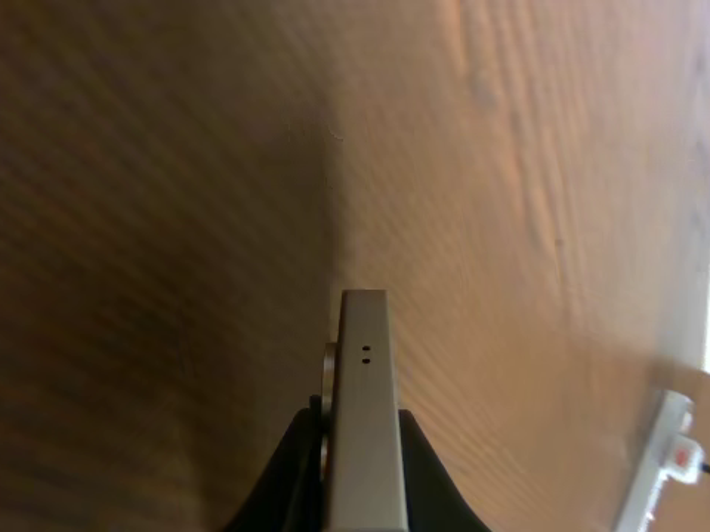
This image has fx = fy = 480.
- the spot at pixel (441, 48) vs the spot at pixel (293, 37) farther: The spot at pixel (441, 48).
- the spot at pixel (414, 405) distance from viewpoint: 17 cm.
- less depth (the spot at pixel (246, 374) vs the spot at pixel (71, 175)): The spot at pixel (71, 175).
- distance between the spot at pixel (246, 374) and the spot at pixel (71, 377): 4 cm.
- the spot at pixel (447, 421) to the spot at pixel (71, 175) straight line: 16 cm.
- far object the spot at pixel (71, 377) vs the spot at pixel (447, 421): The spot at pixel (447, 421).
